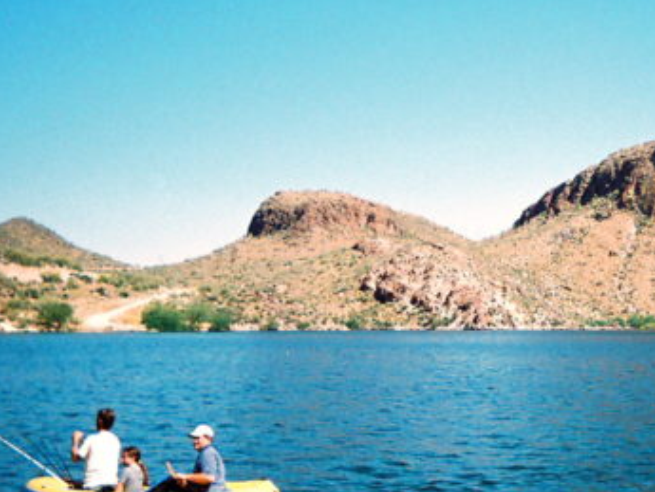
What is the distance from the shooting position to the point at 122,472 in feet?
57.4

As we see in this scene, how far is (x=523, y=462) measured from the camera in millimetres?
21787

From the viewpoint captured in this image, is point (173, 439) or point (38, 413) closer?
point (173, 439)

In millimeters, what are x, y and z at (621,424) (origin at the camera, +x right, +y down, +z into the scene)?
(9488, 5824, 28479)

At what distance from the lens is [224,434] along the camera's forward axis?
28.9 metres

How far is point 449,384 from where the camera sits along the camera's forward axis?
1773 inches

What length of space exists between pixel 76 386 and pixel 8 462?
21.9 meters

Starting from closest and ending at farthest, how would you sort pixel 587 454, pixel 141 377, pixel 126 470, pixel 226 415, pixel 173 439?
pixel 126 470 < pixel 587 454 < pixel 173 439 < pixel 226 415 < pixel 141 377

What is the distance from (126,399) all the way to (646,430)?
864 inches

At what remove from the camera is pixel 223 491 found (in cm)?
1642

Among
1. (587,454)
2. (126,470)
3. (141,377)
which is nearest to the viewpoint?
(126,470)

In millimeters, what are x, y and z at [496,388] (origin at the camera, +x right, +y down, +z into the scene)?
(7952, 6734, 42337)

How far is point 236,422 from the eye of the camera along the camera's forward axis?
104 feet

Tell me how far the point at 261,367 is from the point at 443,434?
3273 centimetres

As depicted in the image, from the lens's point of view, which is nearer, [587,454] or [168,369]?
[587,454]

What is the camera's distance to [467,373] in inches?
2066

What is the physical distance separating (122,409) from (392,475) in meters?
18.0

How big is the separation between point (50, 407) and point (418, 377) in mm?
20279

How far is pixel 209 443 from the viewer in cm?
1699

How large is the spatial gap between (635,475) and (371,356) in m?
51.4

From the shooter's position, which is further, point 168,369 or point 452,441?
point 168,369

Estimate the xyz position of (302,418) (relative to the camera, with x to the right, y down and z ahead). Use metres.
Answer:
(-0.72, 6.02, 32.49)

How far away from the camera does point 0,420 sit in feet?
107
